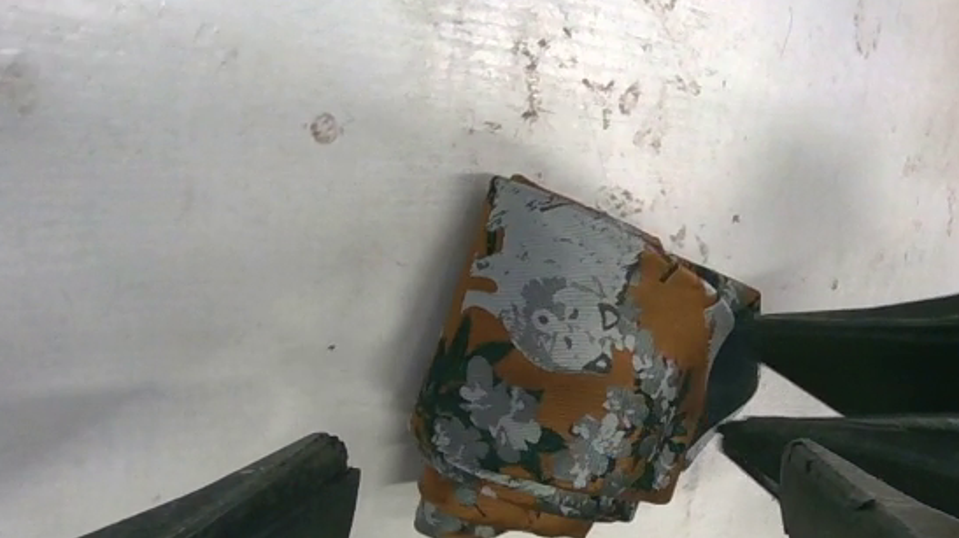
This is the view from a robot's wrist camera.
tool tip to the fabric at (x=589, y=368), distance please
4.2 centimeters.
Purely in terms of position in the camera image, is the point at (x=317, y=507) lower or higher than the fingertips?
Lower.
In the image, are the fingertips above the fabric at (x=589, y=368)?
No.
